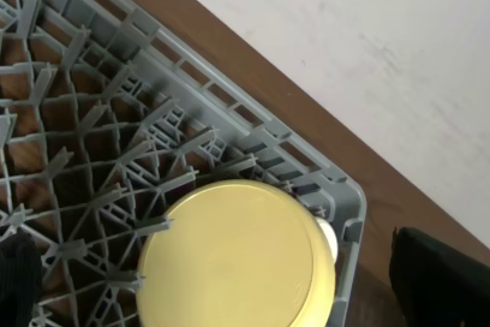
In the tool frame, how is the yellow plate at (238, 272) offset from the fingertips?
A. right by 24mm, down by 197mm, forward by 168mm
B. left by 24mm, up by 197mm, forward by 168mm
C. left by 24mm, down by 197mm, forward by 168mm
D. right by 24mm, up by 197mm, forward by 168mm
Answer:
A
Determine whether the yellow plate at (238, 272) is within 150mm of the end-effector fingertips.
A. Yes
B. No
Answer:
B
